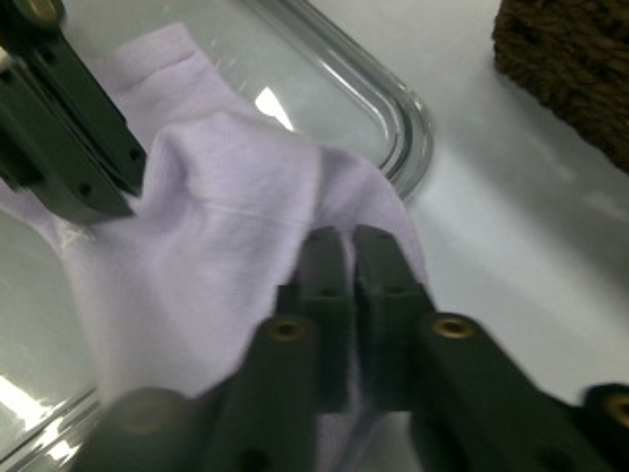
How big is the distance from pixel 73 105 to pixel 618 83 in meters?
0.14

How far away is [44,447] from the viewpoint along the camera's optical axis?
12.0 centimetres

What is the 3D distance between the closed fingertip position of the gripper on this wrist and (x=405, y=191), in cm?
3.7

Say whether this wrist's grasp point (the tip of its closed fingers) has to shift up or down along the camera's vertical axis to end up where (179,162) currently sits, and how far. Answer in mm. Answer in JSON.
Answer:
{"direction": "up", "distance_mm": 21}

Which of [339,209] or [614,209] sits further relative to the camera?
[614,209]

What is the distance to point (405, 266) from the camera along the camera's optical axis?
81 mm

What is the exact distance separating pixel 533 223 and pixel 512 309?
2.8cm

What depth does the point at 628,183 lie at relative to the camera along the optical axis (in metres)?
0.13

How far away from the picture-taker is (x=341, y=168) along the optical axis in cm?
9.6

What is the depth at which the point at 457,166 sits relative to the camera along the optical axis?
0.454 ft

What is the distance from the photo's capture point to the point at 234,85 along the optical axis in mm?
159

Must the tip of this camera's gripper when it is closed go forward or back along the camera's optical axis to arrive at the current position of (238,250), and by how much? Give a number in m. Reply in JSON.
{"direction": "back", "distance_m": 0.030}

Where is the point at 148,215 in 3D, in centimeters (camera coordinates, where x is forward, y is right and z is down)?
(9.1, -3.6, -0.4)

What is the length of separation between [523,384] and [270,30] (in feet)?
0.51

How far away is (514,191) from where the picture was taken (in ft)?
0.44

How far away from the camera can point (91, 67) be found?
167 millimetres

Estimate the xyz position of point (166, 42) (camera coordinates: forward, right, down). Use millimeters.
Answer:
(166, -58, -76)

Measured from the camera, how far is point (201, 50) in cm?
16.5

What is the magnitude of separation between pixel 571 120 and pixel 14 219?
191 mm

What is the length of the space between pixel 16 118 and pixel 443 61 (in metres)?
0.13

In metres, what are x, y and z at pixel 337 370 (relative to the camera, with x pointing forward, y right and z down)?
(0.072, 0.004, 0.023)

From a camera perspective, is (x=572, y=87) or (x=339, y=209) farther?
(x=572, y=87)

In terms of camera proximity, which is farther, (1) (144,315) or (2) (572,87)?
(2) (572,87)

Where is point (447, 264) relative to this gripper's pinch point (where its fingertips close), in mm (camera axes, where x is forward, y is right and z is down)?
(15, 32, 2)

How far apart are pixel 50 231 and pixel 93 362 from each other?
0.05m
